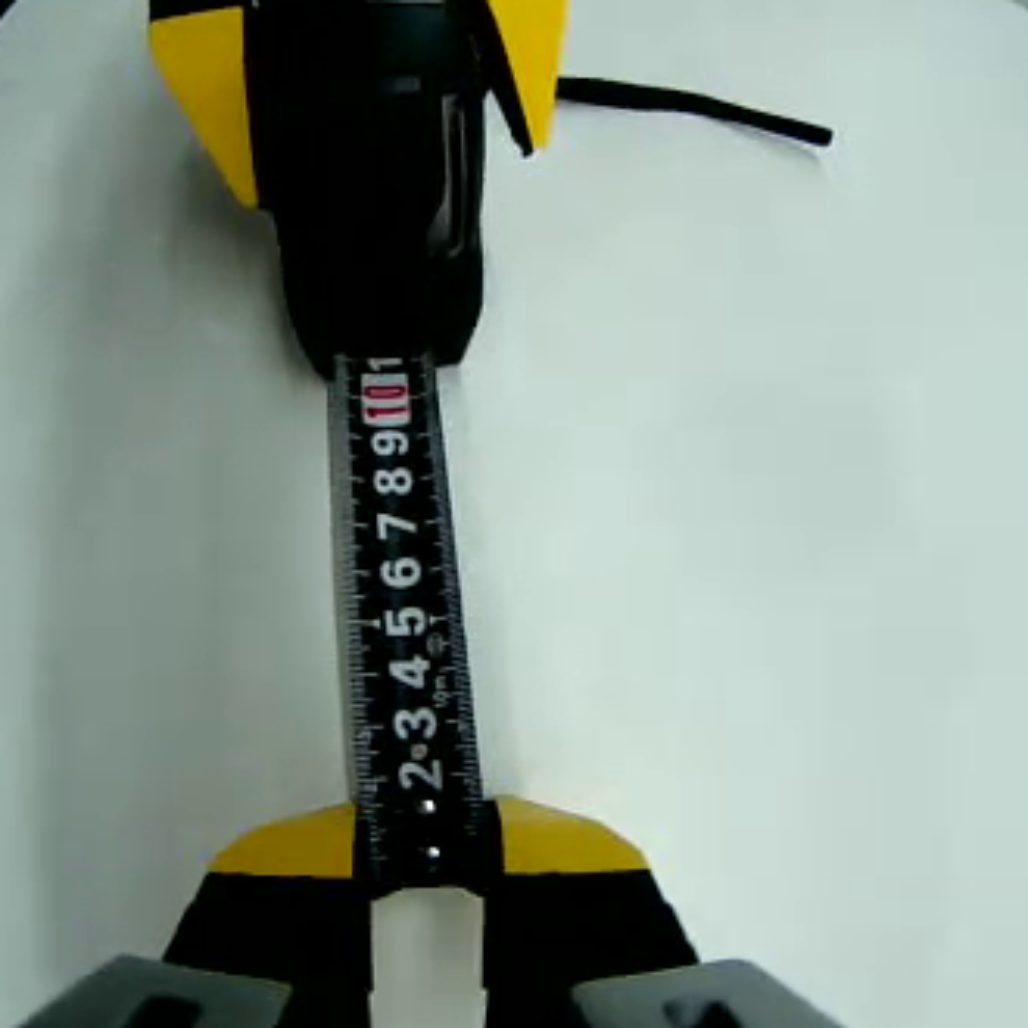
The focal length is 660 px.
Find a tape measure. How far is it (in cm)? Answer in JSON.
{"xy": [415, 771], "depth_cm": 11.5}
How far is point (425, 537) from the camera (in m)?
0.130
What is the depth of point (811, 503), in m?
0.144
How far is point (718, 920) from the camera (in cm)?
11.1
